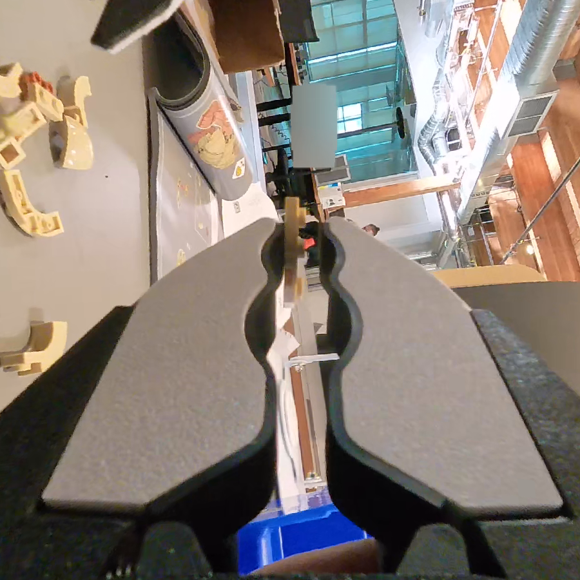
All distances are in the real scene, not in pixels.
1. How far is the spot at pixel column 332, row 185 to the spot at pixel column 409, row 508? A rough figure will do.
~483 centimetres
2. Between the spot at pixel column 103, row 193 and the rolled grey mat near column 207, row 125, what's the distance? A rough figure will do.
About 12 centimetres apart.
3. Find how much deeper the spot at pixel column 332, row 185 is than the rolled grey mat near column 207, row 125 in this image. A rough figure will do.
The spot at pixel column 332, row 185 sits 444 centimetres further back.
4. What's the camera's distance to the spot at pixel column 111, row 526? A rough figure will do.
It's roughly 6 centimetres from the lens.
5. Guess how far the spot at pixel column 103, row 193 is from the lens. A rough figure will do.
Maybe 24 centimetres.
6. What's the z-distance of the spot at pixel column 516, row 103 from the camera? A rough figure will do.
Somewhere near 430 centimetres.
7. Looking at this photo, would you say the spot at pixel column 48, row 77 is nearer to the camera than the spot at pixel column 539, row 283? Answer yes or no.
Yes.
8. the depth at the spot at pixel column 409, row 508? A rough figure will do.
I'd say 7 centimetres.
